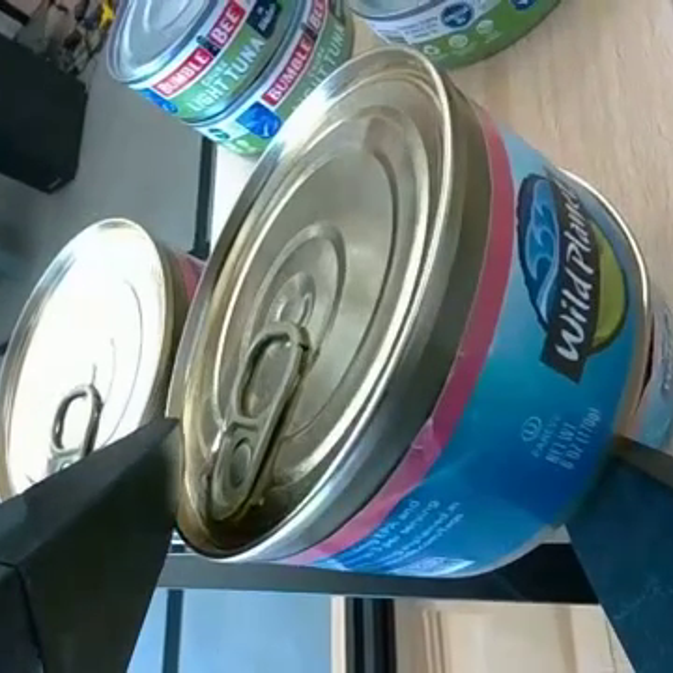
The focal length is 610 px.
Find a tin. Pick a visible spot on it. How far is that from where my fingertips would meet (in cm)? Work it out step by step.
Where the fingertips would meet: at (374, 447), depth ~ 11.0 cm
Tin: at (412, 372), depth ~ 7.6 cm
Ahead = object depth - fingertip depth = 7.6 - 11.0 = -3.4 cm
Right of the fingertips ~ 0.2 cm
Down from the fingertips ~ -1.5 cm
Straight-line distance = sqrt(ahead**2 + right**2 + down**2) = sqrt((-3.4)**2 + 0.2**2 + (-1.5)**2) = 3.7 cm
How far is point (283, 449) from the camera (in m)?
0.092
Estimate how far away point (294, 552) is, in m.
0.086
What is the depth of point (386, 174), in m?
0.094
